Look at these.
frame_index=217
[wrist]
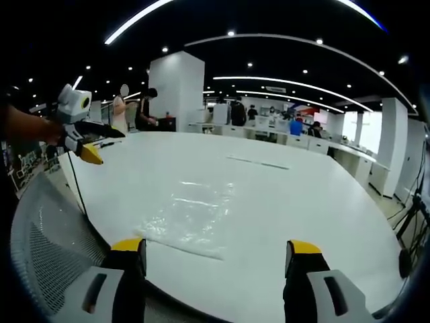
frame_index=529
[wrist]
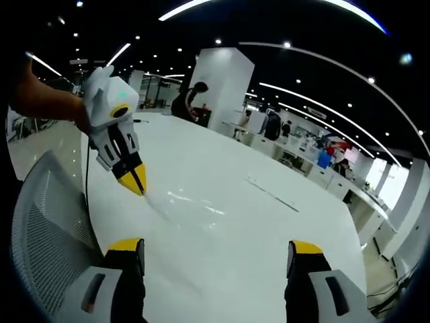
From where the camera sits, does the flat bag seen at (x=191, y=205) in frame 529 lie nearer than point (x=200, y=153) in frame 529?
Yes
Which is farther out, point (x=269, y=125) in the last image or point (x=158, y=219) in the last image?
Point (x=269, y=125) in the last image
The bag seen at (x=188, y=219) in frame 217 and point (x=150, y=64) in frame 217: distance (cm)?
About 357.6 cm
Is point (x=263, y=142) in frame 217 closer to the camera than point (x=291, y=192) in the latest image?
No
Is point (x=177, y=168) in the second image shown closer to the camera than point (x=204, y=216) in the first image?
No
